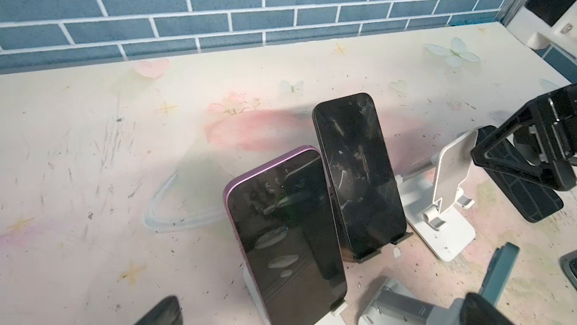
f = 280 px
relative to the camera, is the purple-edged phone at (x=277, y=199) farther or closer than the black phone at (x=369, y=213)? Answer in JSON. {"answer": "closer"}
Given a maximum jaw aperture of 4 cm, is the purple-edged phone at (x=277, y=199) narrow enough to be grasped between the jaws? Answer in JSON. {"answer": false}
With the purple-edged phone at (x=277, y=199) as the reference, is the black phone at (x=369, y=213) to its left or right in the image? Answer in JSON. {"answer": "right"}
